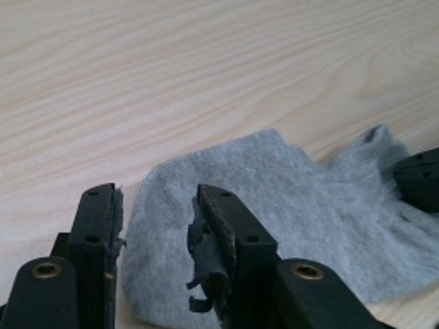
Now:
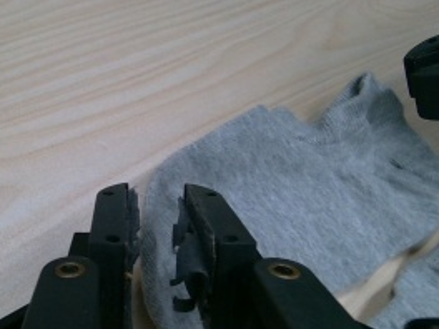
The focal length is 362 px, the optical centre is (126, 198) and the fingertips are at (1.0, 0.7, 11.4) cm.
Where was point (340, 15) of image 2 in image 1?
[373, 62]
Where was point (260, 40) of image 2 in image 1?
[295, 89]
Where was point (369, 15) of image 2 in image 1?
[403, 61]
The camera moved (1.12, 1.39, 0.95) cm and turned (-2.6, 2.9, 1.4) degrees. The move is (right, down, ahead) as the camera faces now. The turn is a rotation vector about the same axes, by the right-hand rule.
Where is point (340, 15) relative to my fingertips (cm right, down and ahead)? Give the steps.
Same point in image 1: (373, 62)
Lens distortion: small
With the camera's turn undone = (373, 62) rotated by (2.6, -2.9, -1.4) degrees = (348, 42)
Parallax in y = 42 - 15 = 27 px
Pixels from centre = 42 - 198 = -156 px
Depth = (focal length · move down - pixels from centre · move ahead) / parallax = (362 · 1.39 - (-156) · 0.95) / 27 = (503.18 - (-148.2)) / 27 = 651.38 / 27 = 24.1 cm
Right of the camera ≈ 14.4 cm
Down from the camera ≈ -12.3 cm
Offset = (right, down, depth) - fingertips = (14.4, -12.3, 24.1) - (1.0, 0.7, 11.4) = (13.4, -13.0, 12.7) cm
Would the fingertips close on that exact spot? no
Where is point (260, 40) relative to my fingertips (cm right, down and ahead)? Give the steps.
Same point in image 1: (295, 89)
Lens distortion: small
With the camera's turn undone = (295, 89) rotated by (2.6, -2.9, -1.4) degrees = (273, 70)
Parallax in y = 70 - 40 = 30 px
Pixels from centre = 70 - 198 = -128 px
Depth = (focal length · move down - pixels from centre · move ahead) / parallax = (362 · 1.39 - (-128) · 0.95) / 30 = (503.18 - (-121.6)) / 30 = 624.78 / 30 = 20.8 cm
Right of the camera = (x - centre x) · depth / focal length = (260 - 126) · 20.8 / 362 = 7.7 cm
Down from the camera = (y - centre y) · depth / focal length = (40 - 198) · 20.8 / 362 = -9.1 cm
Offset = (right, down, depth) - fingertips = (7.7, -9.1, 20.8) - (1.0, 0.7, 11.4) = (6.7, -9.8, 9.4) cm
Would the fingertips close on that exact spot? no
